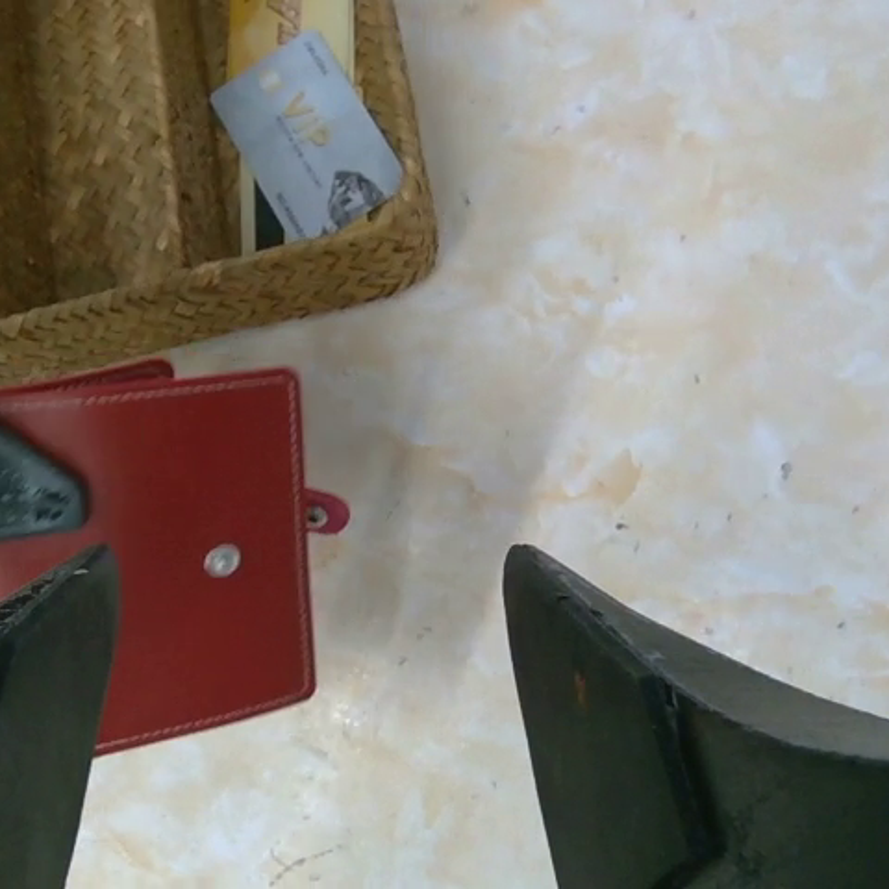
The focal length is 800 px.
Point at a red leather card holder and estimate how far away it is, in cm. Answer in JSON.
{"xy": [184, 445], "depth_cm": 20.9}
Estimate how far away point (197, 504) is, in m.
0.213
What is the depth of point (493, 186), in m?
0.321
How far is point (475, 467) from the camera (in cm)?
30.9
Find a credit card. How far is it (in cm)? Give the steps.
Position in the image: (297, 121)
Endpoints: (254, 174), (364, 106)
Apparent span = sqrt((364 - 254)**2 + (174 - 106)**2) = 129 px
True span ~ 5.4 cm
Depth = focal length * true span / apparent span = 800 * 5.4 / 129 = 33.5 cm
